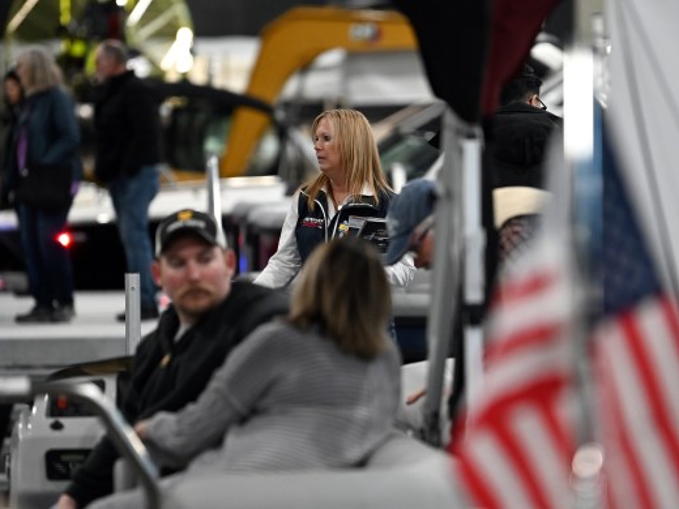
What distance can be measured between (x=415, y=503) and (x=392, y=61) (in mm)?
37120

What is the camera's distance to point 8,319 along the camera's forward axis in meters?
26.4

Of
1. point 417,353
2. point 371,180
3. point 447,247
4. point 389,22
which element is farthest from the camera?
point 389,22

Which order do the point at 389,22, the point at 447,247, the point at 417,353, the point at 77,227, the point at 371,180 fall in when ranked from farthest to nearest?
the point at 389,22 > the point at 77,227 > the point at 417,353 > the point at 371,180 > the point at 447,247

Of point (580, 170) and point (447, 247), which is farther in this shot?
point (447, 247)

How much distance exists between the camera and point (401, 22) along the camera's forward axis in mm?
45403

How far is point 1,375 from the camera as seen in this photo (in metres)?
23.2

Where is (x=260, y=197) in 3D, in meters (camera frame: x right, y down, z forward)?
(-0.69, -0.49, 32.37)

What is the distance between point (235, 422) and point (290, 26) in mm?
33546

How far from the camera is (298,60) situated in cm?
4445

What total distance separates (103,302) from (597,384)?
794 inches

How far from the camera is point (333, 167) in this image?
1512 cm

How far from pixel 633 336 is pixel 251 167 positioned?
118 ft

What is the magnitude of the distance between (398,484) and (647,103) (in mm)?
1354

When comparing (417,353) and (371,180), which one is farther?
(417,353)

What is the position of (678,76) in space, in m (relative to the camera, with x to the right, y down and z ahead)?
(0.94, -0.50, 10.37)

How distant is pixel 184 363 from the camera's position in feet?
36.9

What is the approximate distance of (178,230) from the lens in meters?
11.2

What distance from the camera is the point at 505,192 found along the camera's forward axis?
12.4 m

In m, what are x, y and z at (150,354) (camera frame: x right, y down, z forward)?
(-0.60, 0.32, 11.82)

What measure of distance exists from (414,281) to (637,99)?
9.36m

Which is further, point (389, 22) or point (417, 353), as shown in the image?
point (389, 22)

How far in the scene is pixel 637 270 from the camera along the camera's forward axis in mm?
9918
